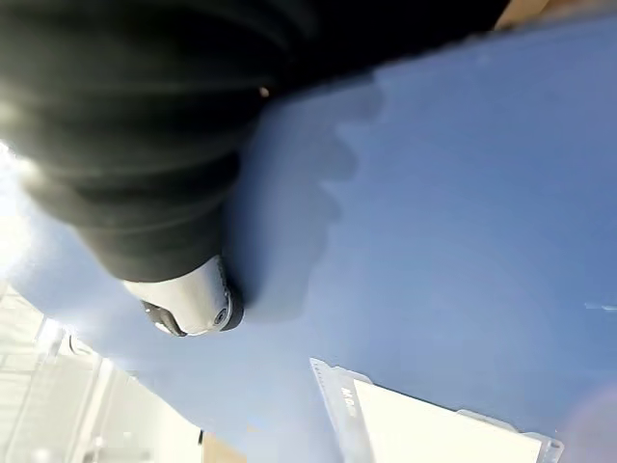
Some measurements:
### is the camera less than 39 millimetres away from pixel column 305, row 204
Answer yes or no.
no

### How much is the distance from pixel column 188, row 313 to pixel column 412, row 270? Measure in mm.
70

### How long would a straight line from pixel column 303, row 317 to pixel column 65, row 230 be? Measure in mm.
77

### What's the range from the camera to pixel column 303, row 317? Measure in mm.
107

### Based on this photo, what's the distance between pixel column 549, row 326 and pixel column 305, row 204? Measure in mm.
60

### I'd like the distance from the camera to pixel column 549, row 326. Measure in mm.
61

### Pixel column 188, row 313 is how far from the camera? Measure in mm.
99

